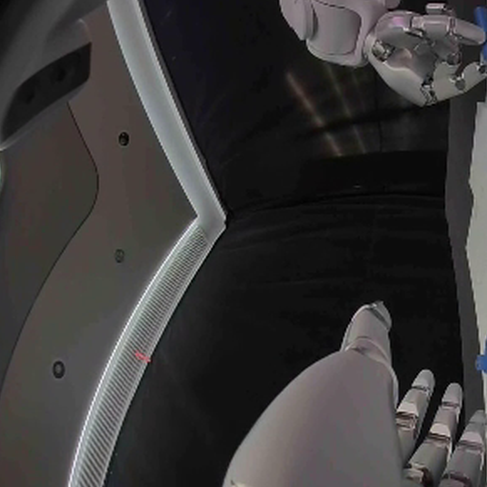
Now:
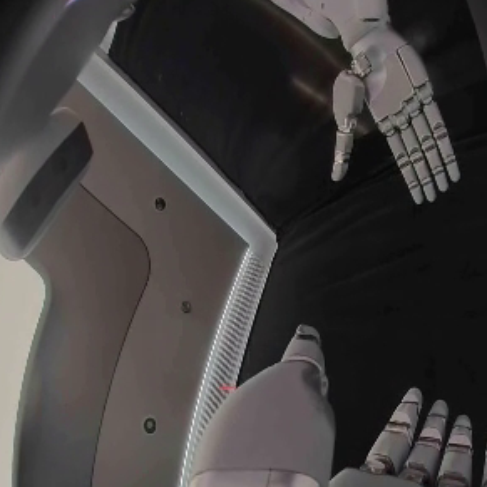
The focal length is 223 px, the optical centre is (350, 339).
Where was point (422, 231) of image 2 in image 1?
[359, 262]
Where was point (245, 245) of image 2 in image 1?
[193, 215]
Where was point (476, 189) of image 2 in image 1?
[413, 241]
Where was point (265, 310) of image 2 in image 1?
[197, 287]
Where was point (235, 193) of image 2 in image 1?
[198, 160]
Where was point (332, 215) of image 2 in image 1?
[283, 218]
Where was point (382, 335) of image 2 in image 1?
[302, 345]
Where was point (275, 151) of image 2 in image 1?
[247, 136]
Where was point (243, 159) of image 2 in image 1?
[215, 130]
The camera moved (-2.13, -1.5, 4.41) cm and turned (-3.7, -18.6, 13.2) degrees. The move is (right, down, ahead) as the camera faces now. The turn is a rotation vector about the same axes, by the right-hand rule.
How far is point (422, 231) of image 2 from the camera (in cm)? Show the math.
Match in image 1: (359, 262)
Lens distortion: too large to triangulate
Depth by eye ≈ 81.0 cm
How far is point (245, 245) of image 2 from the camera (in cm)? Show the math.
Match in image 1: (193, 215)
Lens distortion: too large to triangulate
Depth by eye ≈ 149.3 cm
